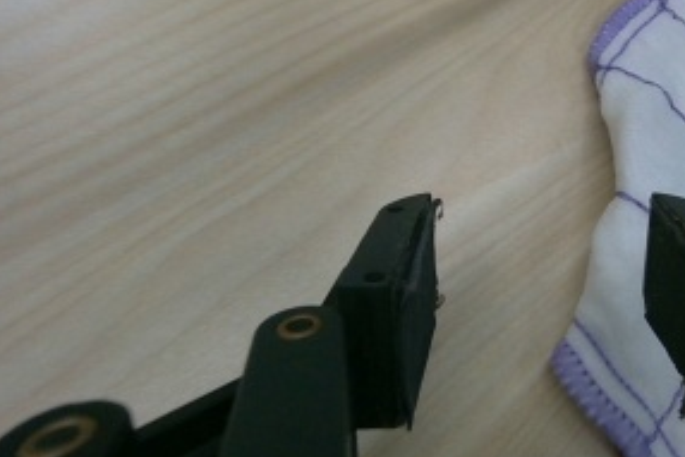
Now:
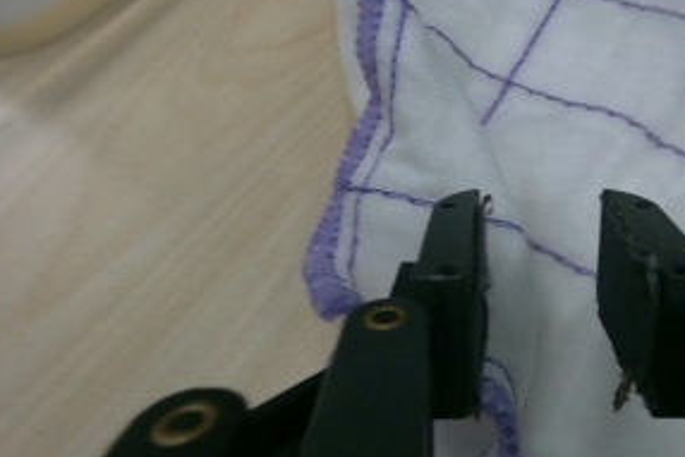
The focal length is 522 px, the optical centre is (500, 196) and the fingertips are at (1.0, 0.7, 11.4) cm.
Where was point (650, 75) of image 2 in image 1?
out of view
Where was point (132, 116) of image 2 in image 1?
[519, 55]
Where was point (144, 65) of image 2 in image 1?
[529, 15]
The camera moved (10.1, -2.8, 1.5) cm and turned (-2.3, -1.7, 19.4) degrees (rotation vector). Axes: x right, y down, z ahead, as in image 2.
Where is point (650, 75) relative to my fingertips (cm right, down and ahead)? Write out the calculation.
In image 1: out of view, so can't triangulate
Depth ≈ 15.8 cm
Right of the camera = (x − centre x) × depth ÷ focal length = (650 − 500) × 15.8 ÷ 522 = 4.5 cm
Down from the camera = (y − centre y) × depth ÷ focal length = (75 − 196) × 15.8 ÷ 522 = -3.7 cm
Offset = (right, down, depth) − fingertips = (4.5, -3.7, 15.8) − (1.0, 0.7, 11.4) = (3.5, -4.4, 4.4) cm
Between the fingers? no
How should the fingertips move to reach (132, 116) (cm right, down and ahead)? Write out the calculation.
In image 1: (519, 55)
Lens distortion: small
With the camera's turn undone = (519, 55) rotated by (2.3, 1.7, -19.4) degrees = (482, 32)
Parallax in x = 482 − 132 = 350 px
Pixels from centre = 482 − 500 = -18 px
Depth = (focal length × move right − pixels from centre × move ahead) ÷ parallax = (522 × 10.1 − (-18) × 1.5) ÷ 350 = (5272.2 − (-27)) ÷ 350 = 5299.2 ÷ 350 = 15.1 cm
Right of the camera ≈ -10.8 cm
Down from the camera ≈ -2.4 cm
Offset = (right, down, depth) − fingertips = (-10.8, -2.4, 15.1) − (1.0, 0.7, 11.4) = (-11.8, -3.1, 3.7) cm
Between the fingers? no
